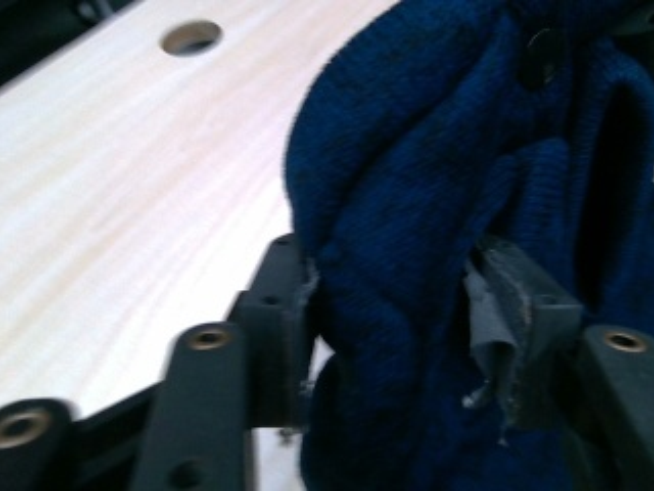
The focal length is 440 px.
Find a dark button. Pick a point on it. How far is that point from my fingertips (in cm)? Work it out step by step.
Where the fingertips would meet: pixel (391, 270), depth ≈ 11.2 cm
Dark button: pixel (544, 56), depth ≈ 8.9 cm
Forward = object depth − fingertip depth = 8.9 − 11.2 = -2.3 cm
Right of the fingertips ≈ 2.9 cm
Down from the fingertips ≈ -4.5 cm
Total distance = √(forward² + right² + down²) = √((-2.3)² + 2.9² + (-4.5)²) = 5.8 cm
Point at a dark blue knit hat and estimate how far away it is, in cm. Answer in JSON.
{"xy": [452, 146], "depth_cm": 8.1}
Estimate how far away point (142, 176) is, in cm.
27.1
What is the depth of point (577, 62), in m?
0.095
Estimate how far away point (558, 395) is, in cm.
7.4
